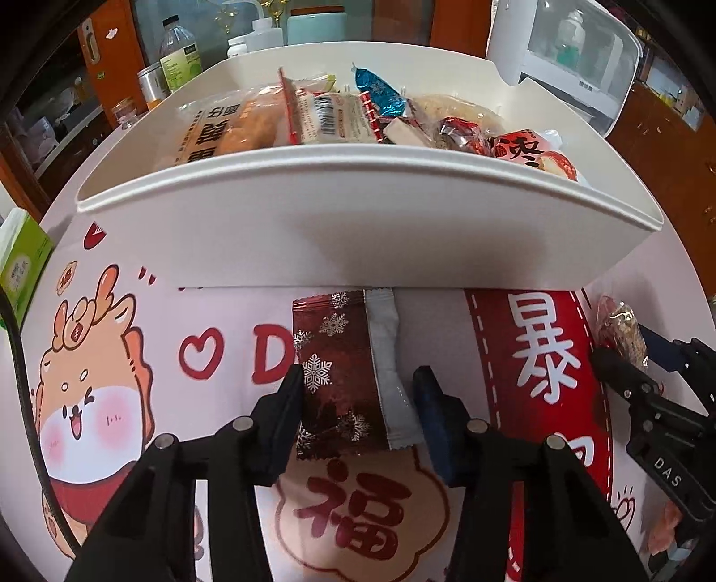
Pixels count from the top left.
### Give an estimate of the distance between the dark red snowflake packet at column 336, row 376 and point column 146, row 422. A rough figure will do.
11 cm

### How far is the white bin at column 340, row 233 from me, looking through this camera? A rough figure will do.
10 cm

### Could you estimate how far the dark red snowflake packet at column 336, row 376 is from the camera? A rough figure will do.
12 cm

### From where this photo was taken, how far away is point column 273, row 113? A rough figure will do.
11 cm

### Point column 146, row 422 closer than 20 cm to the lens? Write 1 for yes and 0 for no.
1

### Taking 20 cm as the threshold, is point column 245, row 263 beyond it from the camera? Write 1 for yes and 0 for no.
0

